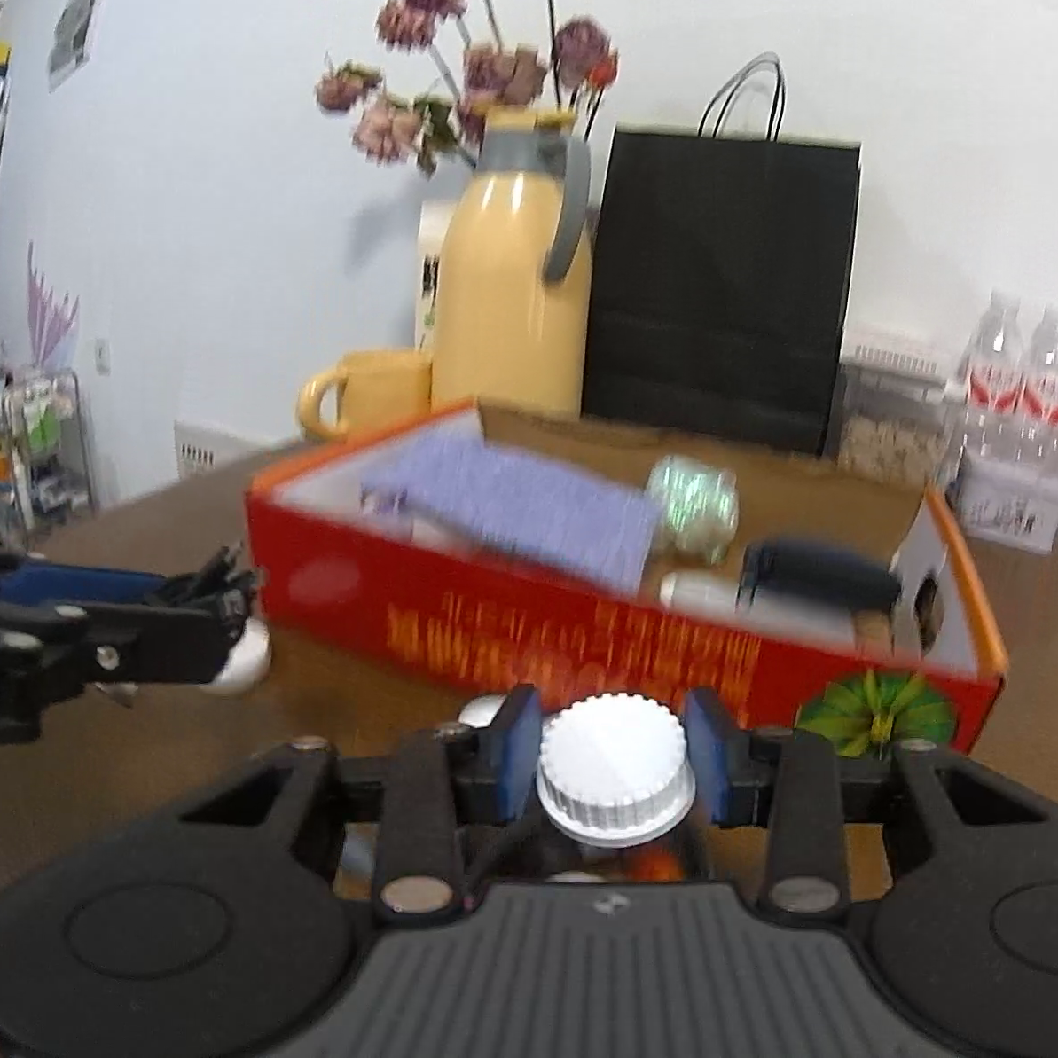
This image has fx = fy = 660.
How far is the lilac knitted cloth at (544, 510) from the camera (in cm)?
34.1
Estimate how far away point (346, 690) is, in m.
0.27
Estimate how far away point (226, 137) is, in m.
0.87
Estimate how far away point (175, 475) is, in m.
1.22
